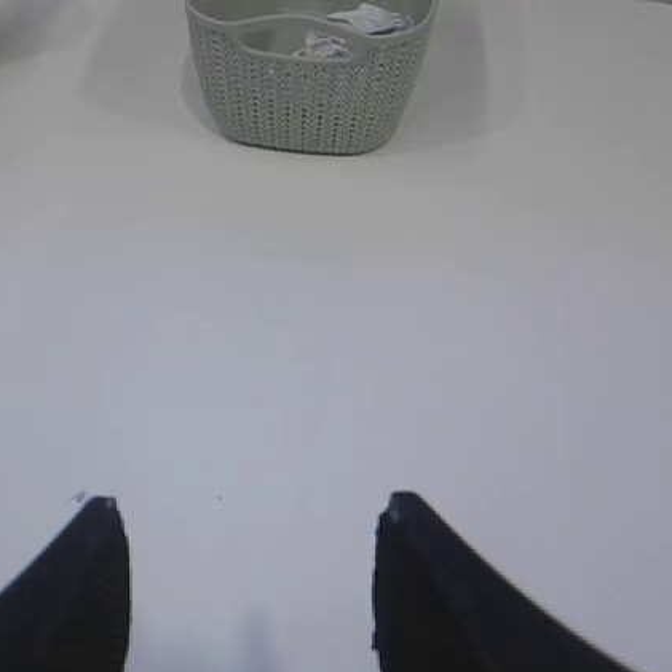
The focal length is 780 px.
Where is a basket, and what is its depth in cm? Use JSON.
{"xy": [310, 74], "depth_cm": 46.9}
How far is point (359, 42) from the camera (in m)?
0.450
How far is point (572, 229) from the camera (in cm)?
48.7
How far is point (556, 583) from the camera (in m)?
0.349
